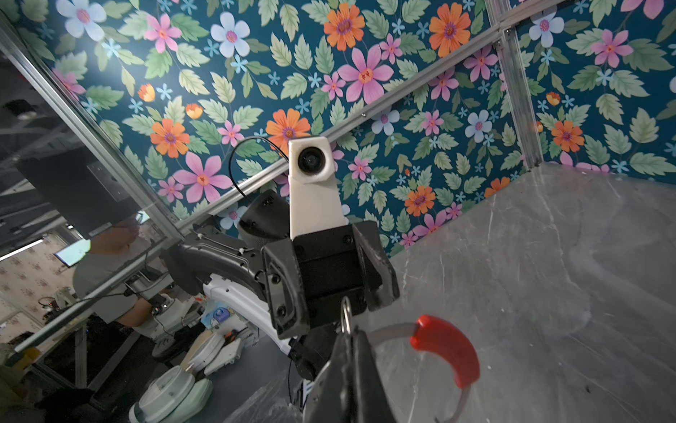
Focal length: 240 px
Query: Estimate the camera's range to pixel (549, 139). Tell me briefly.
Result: Somewhere near 673mm.
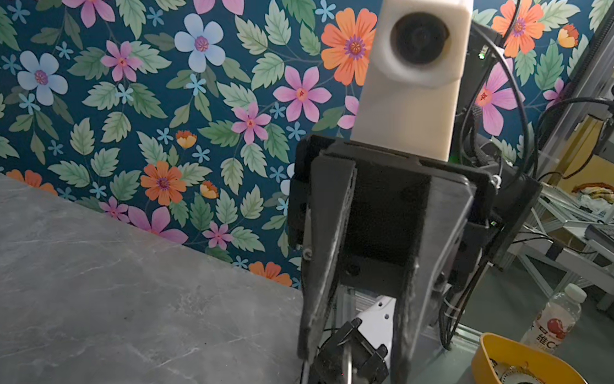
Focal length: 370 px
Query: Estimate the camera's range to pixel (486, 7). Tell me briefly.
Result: Somewhere near 580mm.
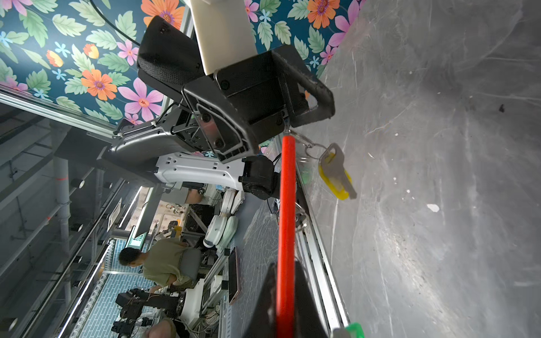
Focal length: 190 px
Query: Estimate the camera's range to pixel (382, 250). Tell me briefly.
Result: Somewhere near 273mm.
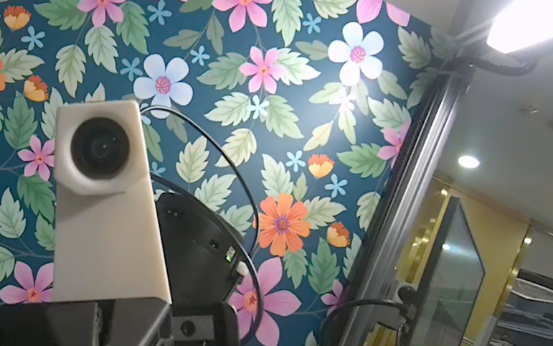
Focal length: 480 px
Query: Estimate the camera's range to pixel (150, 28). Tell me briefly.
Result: Somewhere near 722mm.
